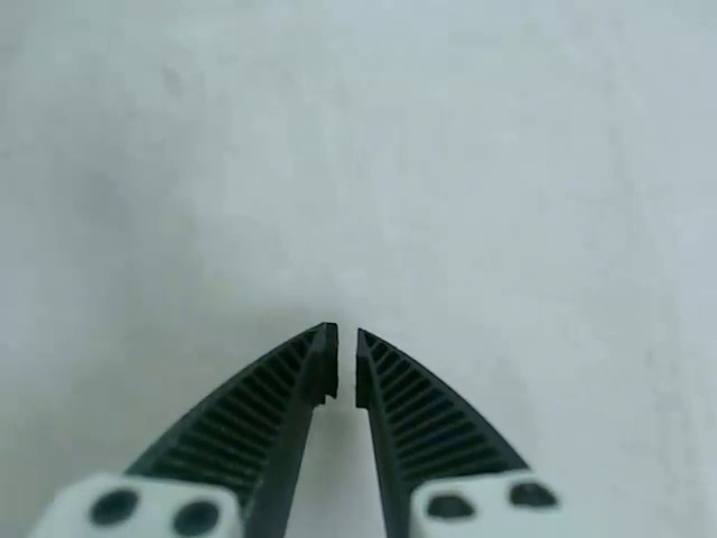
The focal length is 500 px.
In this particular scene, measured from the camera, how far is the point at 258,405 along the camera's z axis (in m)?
0.101

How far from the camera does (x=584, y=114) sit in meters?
0.155

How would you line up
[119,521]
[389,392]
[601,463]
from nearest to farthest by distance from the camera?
[119,521] < [389,392] < [601,463]

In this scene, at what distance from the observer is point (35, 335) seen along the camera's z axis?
156 millimetres

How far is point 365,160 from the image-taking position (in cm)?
15.7

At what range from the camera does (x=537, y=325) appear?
0.150 metres

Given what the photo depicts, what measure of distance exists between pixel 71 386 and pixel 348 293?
0.291 ft

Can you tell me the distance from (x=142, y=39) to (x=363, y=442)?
0.144m

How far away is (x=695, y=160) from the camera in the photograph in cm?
15.2

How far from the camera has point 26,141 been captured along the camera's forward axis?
162 millimetres

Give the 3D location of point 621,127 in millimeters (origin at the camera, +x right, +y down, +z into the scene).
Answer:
(77, -43, 154)

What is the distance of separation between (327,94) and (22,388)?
0.130 metres

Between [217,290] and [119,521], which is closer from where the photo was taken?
[119,521]

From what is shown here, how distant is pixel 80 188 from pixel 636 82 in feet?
0.575

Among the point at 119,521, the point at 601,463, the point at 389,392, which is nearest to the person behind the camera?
the point at 119,521

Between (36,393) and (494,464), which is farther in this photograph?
(36,393)

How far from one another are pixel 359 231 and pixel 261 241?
3.0 cm

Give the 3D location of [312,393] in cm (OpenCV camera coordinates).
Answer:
(-1.3, 2.8, 11.5)

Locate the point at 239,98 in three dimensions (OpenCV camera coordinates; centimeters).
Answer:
(-4.1, -5.4, 16.0)

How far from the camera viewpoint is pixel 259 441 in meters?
0.092

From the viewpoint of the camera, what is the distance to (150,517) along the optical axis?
0.236ft

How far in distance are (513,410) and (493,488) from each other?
73 millimetres

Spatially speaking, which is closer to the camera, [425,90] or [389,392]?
[389,392]
